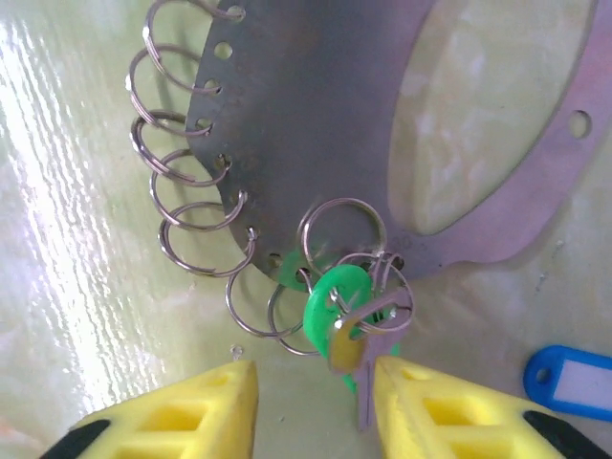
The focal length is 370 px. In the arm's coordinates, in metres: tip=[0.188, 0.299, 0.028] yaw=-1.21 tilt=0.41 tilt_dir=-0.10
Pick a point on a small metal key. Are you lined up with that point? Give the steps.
Small metal key: at (354, 356)
Spot straight below the gripper: (304, 351)
Error right in the picture ≈ 0.007 m
Error up in the picture ≈ 0.007 m
Picture right, in the arm's axes = (cos(yaw), sin(yaw)) = (cos(-1.21), sin(-1.21)) = (0.353, -0.936)
Picture up, in the arm's axes = (-sin(yaw), cos(yaw)) = (0.936, 0.353)
Move = error right · picture right + error up · picture up = 0.007 · (0.353, -0.936) + 0.007 · (0.936, 0.353) = (0.009, -0.004) m
Target = tip + move = (0.188, 0.299) + (0.009, -0.004) = (0.197, 0.295) m
Distance to move = √(0.009² + (-0.004)²) = 0.010 m
Lined up (within 0.02 m)? 0.010 < 0.02, so yes
